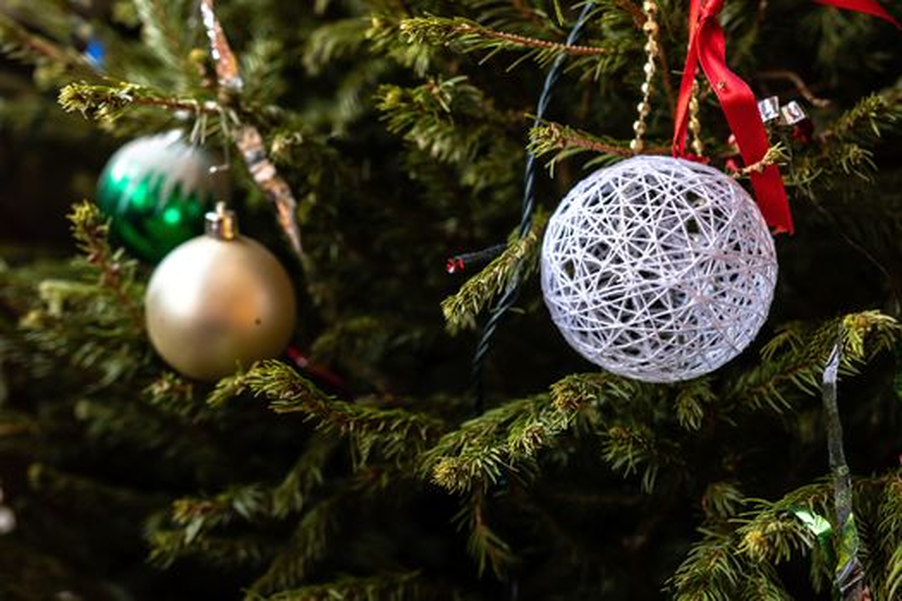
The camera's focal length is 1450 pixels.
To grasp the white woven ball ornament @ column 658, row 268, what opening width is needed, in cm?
Maybe 8 centimetres.
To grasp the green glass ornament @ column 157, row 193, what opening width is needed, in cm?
Maybe 5 centimetres.
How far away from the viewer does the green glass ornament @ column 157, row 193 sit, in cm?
64 centimetres.
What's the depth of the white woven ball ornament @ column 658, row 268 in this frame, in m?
0.47 metres or so.
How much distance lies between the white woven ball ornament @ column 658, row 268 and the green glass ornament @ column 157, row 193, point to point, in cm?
Approximately 26 centimetres.
